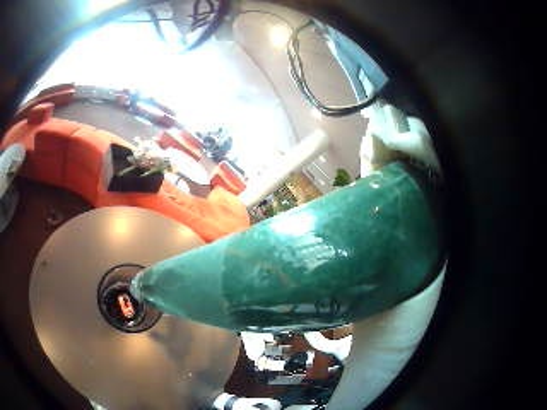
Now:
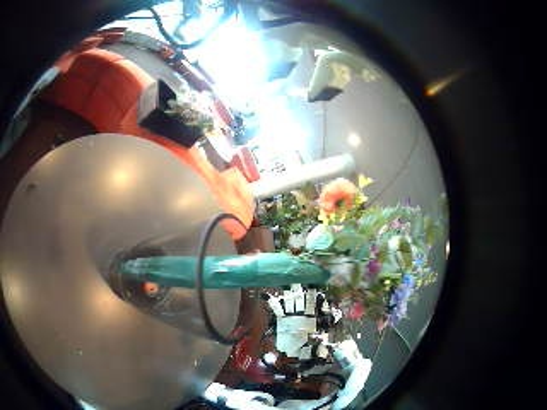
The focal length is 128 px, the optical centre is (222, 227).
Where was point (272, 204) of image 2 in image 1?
[267, 206]
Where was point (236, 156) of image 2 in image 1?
[216, 175]
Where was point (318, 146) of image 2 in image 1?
[290, 132]
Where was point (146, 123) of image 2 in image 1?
[112, 188]
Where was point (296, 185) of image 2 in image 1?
[282, 180]
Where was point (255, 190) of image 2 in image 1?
[245, 200]
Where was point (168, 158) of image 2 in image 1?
[132, 214]
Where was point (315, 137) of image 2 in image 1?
[284, 127]
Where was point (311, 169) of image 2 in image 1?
[292, 159]
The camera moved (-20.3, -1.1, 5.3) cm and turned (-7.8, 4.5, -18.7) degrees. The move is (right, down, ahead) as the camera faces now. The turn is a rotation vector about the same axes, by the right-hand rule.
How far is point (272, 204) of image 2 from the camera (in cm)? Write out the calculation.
Match in image 1: (267, 206)
Lens distortion: small
Without the rotation = (267, 206) rotated by (7.8, -4.5, 18.7) degrees = (264, 203)
Disparity in x = 264 - 272 = -8 px, too small to triangulate
Estimated depth ≈ 403.8 cm
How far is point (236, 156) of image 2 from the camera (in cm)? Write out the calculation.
Match in image 1: (216, 175)
Lens distortion: too large to triangulate
Estimated depth ≈ 297.2 cm
